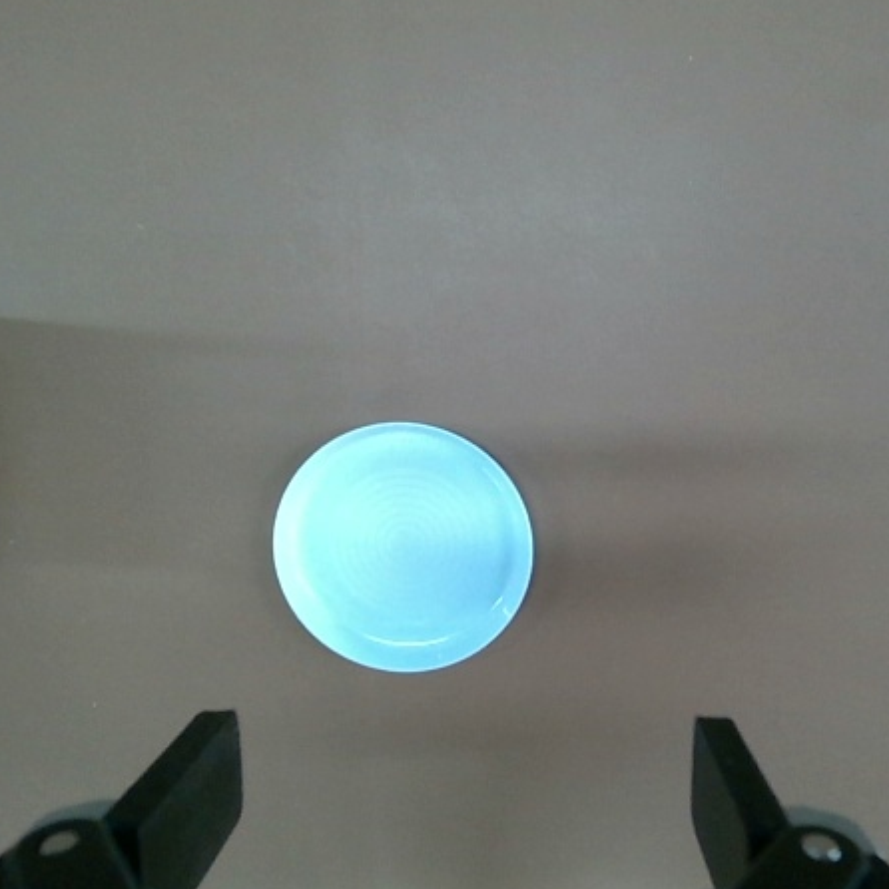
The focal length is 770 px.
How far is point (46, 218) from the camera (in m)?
0.53
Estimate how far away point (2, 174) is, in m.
0.52
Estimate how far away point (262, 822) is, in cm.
60.6
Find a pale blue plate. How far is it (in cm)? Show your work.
Position in the image: (403, 537)
Opposite edges: (274, 547), (533, 547)
Size in the image = 533 - 274 = 259 px
Actual size ~ 18.7 cm
Depth = focal length * actual size / size in the image = 770 * 18.7 / 259 = 55.6 cm
